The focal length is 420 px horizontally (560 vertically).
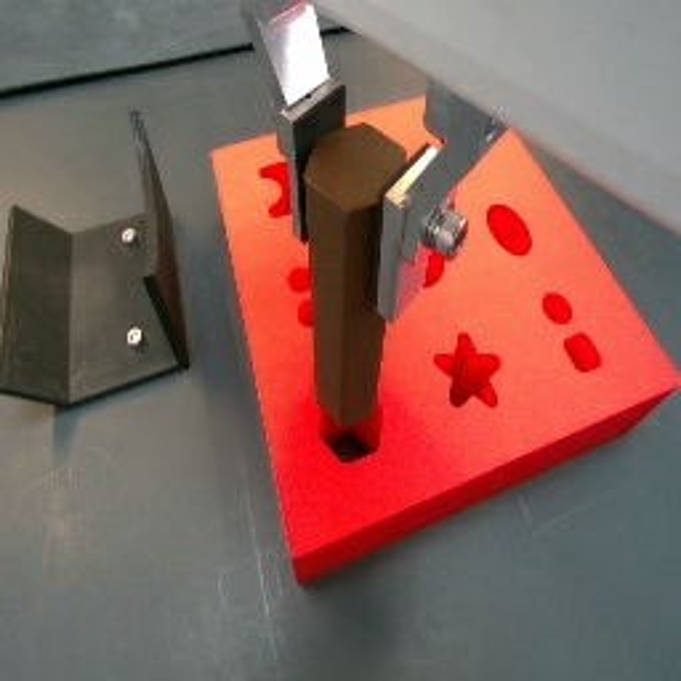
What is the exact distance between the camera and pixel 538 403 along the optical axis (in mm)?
225

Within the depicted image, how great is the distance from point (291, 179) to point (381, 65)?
14.20 inches

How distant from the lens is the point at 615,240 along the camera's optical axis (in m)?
0.344

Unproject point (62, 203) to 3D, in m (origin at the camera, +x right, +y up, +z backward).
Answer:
(-0.230, 0.087, -0.349)

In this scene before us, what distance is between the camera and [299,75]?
12.7cm

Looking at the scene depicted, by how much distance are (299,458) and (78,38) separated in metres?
0.419

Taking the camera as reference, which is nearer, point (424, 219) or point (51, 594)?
point (424, 219)

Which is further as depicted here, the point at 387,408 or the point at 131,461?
the point at 131,461

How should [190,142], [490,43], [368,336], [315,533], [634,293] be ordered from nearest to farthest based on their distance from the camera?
[490,43] < [368,336] < [315,533] < [634,293] < [190,142]

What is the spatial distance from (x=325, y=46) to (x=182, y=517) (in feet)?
1.305

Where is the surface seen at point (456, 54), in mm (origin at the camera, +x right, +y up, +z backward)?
(22, 38, -72)

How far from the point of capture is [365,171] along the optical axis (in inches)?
5.06

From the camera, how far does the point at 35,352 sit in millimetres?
262

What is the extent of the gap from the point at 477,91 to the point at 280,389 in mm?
170

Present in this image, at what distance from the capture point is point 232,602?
0.737 ft

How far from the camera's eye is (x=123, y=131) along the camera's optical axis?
39.2 centimetres

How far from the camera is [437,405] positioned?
0.730ft

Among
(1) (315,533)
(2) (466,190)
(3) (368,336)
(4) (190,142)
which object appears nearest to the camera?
(3) (368,336)

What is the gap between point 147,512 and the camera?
244 mm

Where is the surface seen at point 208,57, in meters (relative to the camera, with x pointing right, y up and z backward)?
(-0.135, 0.231, -0.448)

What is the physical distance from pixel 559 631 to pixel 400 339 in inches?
5.77

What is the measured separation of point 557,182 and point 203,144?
1.067ft

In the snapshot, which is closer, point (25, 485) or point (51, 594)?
point (51, 594)
